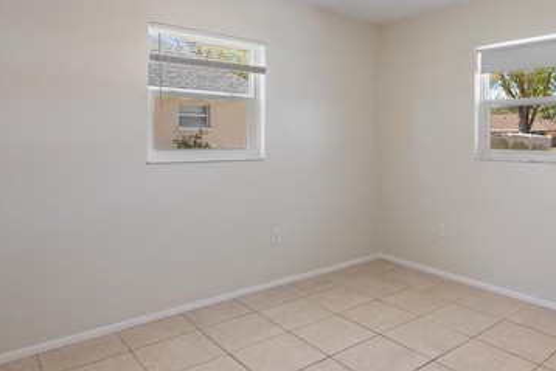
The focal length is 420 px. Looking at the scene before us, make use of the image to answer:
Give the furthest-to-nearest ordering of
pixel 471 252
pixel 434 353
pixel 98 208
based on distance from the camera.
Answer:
1. pixel 471 252
2. pixel 98 208
3. pixel 434 353

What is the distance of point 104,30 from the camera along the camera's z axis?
2845mm

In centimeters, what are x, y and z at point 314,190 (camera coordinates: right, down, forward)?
(37, 3, 392)

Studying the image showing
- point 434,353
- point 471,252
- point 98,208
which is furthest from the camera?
point 471,252

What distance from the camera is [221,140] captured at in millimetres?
3470

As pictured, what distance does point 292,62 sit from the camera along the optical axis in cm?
365

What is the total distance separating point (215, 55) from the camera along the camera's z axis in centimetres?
333

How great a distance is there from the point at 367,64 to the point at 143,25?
2201 mm

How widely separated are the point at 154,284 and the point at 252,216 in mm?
873

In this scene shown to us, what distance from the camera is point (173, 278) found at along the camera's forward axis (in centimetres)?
327

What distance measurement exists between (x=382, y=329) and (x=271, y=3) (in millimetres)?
2713

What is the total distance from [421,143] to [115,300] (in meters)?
2.81

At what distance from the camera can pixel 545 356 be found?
92.2 inches

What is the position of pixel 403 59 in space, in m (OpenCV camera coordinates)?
(1.27, -1.27, 3.95)

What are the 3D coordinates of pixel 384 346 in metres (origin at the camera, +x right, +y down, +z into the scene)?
(0.68, 0.99, 2.61)

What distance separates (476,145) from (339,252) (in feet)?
5.48

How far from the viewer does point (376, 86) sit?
4243mm

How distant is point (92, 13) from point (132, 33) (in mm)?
256

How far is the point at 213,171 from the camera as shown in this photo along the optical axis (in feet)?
11.0

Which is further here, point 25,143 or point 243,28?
point 243,28

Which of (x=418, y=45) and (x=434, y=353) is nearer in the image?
(x=434, y=353)

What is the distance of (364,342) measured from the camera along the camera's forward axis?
2682 millimetres

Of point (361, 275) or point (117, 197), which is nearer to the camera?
point (117, 197)
